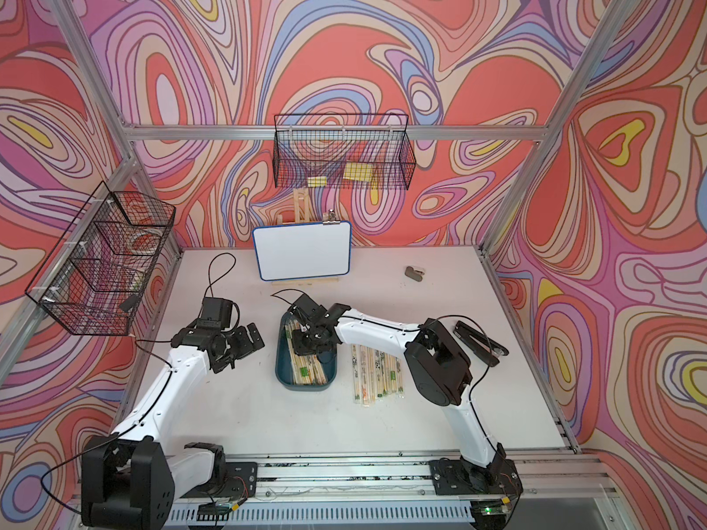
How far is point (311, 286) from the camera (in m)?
1.122
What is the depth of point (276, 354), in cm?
88.6
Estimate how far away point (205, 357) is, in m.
0.562
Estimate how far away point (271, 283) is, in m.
1.083
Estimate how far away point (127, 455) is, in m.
0.429
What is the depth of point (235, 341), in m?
0.735
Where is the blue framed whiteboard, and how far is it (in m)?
(287, 257), 1.046 m
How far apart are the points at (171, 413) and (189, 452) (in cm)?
20.7
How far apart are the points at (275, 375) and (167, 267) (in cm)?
65.9
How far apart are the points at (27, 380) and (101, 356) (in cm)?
21.5
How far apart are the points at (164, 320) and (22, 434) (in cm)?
44.8
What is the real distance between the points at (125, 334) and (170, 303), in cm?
39.3
